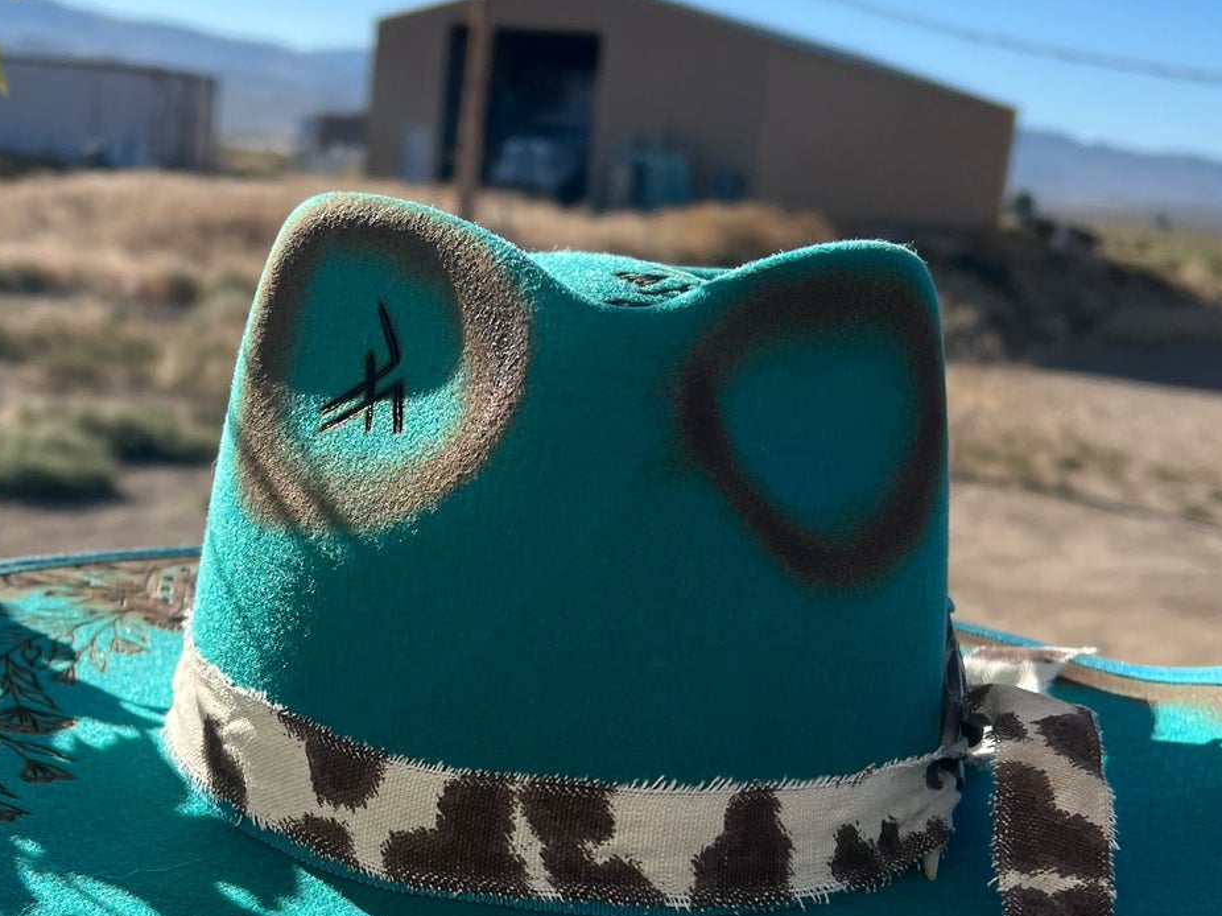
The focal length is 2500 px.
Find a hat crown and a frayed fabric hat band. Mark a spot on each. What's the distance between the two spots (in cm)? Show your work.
Hat crown: at (585, 504), depth ~ 55.0 cm
Frayed fabric hat band: at (684, 817), depth ~ 55.7 cm
Difference across the image ~ 7.3 cm
Depth difference = 55.7 - 55.0 = 0.7 cm
Straight-line distance = sqrt(difference across the image**2 + depth difference**2) = sqrt(7.3**2 + 0.7**2) = 7.3 cm
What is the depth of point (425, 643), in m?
0.563
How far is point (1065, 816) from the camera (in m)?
0.560
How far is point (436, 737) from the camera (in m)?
0.562
